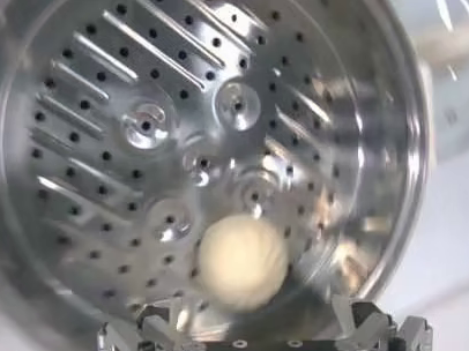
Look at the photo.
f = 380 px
### 3 cm of clearance, enough for the bun?
nope

### How far off is the bun from whoever took this picture? Answer in cm.
It's roughly 28.1 cm from the lens.

